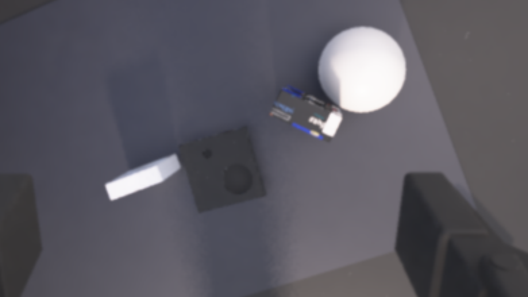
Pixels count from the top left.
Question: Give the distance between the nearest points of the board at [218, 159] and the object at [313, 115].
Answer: 3cm.

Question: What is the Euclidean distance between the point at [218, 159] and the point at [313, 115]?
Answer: 12cm.

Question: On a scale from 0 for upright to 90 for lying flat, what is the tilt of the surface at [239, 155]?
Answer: 90°.

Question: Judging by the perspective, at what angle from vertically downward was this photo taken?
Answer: 10°.

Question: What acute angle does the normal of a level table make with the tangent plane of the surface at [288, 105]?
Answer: 90°.

